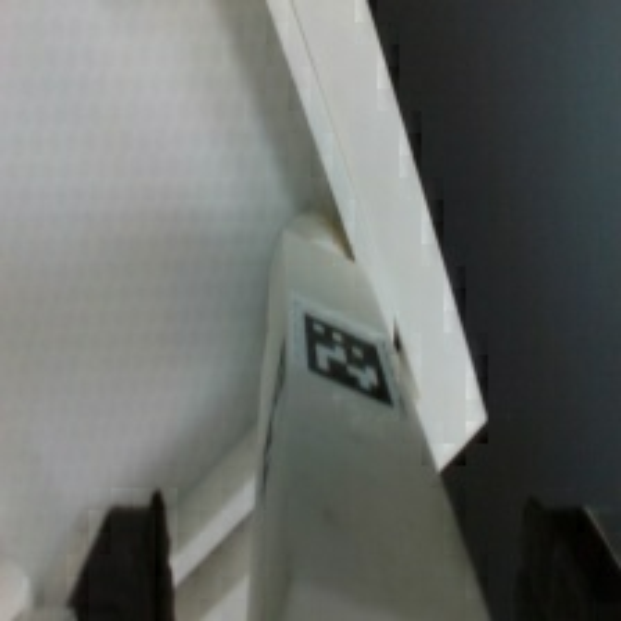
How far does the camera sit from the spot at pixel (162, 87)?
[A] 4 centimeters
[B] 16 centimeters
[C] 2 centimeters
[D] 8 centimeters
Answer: [B]
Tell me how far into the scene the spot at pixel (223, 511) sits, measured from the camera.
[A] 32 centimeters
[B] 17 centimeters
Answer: [B]
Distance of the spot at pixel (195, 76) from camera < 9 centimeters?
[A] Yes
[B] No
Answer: [B]
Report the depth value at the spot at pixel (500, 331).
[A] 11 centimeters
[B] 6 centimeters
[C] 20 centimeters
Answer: [C]
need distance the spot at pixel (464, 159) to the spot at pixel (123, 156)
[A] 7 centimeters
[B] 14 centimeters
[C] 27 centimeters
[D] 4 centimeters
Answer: [B]
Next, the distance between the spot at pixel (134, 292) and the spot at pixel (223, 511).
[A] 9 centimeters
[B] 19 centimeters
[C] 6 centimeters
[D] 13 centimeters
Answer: [C]
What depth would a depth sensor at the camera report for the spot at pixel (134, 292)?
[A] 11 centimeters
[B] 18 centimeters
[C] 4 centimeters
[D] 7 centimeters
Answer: [B]
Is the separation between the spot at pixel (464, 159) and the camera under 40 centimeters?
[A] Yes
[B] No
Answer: [A]
